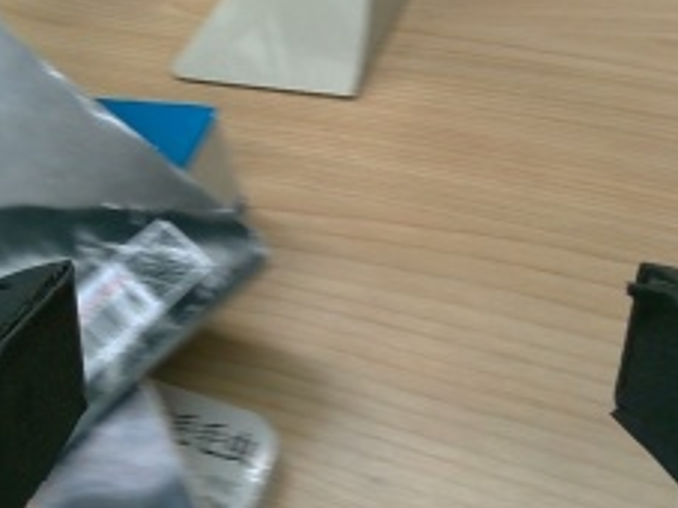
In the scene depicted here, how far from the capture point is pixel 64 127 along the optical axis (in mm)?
153

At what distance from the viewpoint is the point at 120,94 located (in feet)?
0.867

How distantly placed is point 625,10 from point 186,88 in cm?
16.9

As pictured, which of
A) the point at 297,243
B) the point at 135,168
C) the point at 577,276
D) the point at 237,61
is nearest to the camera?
the point at 135,168

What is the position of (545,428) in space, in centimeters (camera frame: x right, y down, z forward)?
(4.9, 4.2, 16.0)

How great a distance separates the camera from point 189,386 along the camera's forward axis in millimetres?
180

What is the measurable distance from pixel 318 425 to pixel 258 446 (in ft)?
0.062

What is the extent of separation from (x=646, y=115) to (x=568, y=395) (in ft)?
0.335

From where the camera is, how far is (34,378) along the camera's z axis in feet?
0.245

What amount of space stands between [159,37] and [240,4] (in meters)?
0.039

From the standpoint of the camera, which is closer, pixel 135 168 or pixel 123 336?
pixel 123 336

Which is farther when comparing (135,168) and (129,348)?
(135,168)

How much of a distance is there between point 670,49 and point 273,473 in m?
0.193

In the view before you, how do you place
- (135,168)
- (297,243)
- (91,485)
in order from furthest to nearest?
(297,243) > (135,168) > (91,485)

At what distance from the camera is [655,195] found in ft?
0.638

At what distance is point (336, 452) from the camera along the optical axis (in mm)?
164

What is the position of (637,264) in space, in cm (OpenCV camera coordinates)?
(8.1, 0.3, 18.2)

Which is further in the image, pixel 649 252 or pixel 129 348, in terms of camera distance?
pixel 649 252

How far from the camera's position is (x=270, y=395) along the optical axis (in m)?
0.175

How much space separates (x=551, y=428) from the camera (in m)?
0.160

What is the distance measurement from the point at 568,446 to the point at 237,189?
0.121 m

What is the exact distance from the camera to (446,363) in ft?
0.569

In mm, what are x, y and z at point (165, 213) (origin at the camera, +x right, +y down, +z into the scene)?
(-40, -9, 149)
